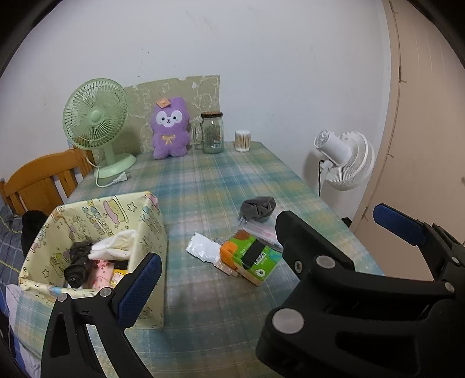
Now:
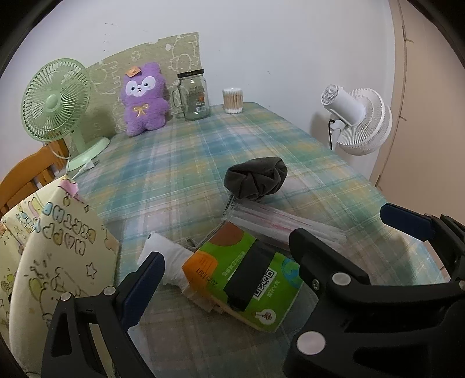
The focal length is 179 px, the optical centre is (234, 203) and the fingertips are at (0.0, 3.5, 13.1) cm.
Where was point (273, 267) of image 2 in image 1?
[264, 252]
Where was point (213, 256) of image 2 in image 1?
[235, 244]
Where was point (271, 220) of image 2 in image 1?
[264, 231]
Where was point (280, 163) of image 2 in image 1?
[272, 200]
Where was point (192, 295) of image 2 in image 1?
[221, 266]
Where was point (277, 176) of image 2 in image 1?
[269, 207]
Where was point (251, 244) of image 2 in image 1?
[254, 240]
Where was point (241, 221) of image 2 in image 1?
[249, 230]
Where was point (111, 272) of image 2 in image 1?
[165, 255]
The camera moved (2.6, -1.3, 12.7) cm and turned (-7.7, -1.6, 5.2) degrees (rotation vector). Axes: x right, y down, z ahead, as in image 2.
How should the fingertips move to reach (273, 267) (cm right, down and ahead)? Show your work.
Match in image 1: (264, 252)
Lens distortion: small
With the camera's turn undone = (264, 252) rotated by (7.7, 1.6, -5.2) degrees = (271, 224)
Shift in y = 224 - 267 = -43 px
Pixels from centre = 224 - 203 = 21 px
Depth = (focal length * move down - pixels from centre * move ahead) / shift = (179 * (-1.3) - 21 * 12.7) / (-43) = (-232.7 - 266.7) / (-43) = -499.4 / (-43) = 11.6 cm
Right of the camera ~ 2.7 cm
Down from the camera ~ 4.4 cm
From the fingertips = (right, down, depth) - fingertips = (2.7, 4.4, 11.6) - (0.0, 3.5, 13.1) = (2.7, 0.9, -1.5) cm
Between the fingers? maybe
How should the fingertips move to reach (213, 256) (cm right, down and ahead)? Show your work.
Match in image 1: (235, 244)
Lens distortion: small
With the camera's turn undone = (235, 244) rotated by (7.7, 1.6, -5.2) degrees = (242, 219)
Shift in y = 219 - 256 = -37 px
Pixels from centre = 219 - 203 = 16 px
Depth = (focal length * move down - pixels from centre * move ahead) / shift = (179 * (-1.3) - 16 * 12.7) / (-37) = (-232.7 - 203.2) / (-37) = -435.9 / (-37) = 11.8 cm
Right of the camera = (x - centre x) * depth / focal length = (213 - 234) * 11.8 / 179 = -1.4 cm
Down from the camera = (y - centre y) * depth / focal length = (256 - 203) * 11.8 / 179 = 3.5 cm
From the fingertips = (right, down, depth) - fingertips = (-1.4, 3.5, 11.8) - (0.0, 3.5, 13.1) = (-1.4, 0.0, -1.3) cm
Between the fingers? yes
